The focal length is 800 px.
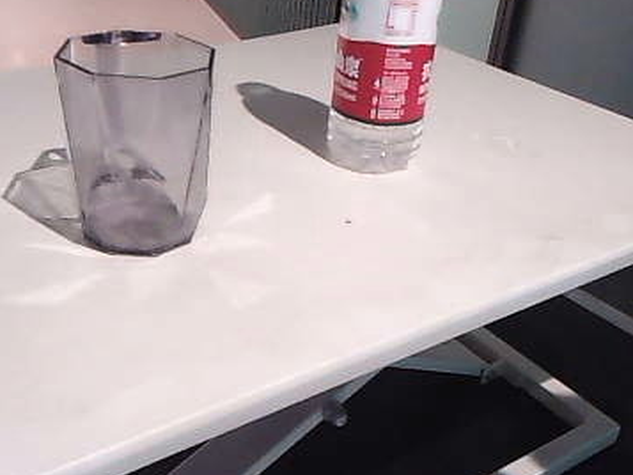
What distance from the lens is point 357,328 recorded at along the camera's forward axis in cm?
38.6

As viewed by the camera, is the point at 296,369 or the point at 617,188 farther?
the point at 617,188

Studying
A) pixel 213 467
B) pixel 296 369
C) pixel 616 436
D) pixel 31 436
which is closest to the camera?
pixel 31 436

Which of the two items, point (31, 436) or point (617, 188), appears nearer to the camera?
point (31, 436)

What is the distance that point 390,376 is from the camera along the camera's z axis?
769mm

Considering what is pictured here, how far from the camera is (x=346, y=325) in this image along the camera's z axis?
388 millimetres

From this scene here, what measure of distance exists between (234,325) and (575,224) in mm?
240

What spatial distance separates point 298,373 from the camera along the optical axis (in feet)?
1.160

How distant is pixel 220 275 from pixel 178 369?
0.080m

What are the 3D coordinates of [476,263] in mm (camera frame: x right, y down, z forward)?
(88, 14, 452)

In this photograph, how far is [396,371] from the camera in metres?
0.785

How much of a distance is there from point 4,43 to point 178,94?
3.014 metres

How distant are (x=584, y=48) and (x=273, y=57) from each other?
947 millimetres

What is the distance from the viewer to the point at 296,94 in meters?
0.674

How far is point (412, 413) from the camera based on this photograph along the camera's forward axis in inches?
28.53

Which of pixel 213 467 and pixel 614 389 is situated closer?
pixel 213 467

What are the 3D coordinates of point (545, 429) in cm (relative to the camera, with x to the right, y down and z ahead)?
(20.2, 17.0, 73.0)

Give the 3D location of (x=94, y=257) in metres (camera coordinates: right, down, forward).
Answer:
(-0.117, 0.011, 0.420)

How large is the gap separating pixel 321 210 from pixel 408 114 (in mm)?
92

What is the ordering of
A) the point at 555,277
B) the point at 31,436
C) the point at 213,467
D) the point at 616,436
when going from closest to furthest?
the point at 31,436
the point at 555,277
the point at 213,467
the point at 616,436

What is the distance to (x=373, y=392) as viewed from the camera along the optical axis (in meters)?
0.744

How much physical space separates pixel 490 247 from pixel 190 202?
6.87 inches

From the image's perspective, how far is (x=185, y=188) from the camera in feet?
1.368
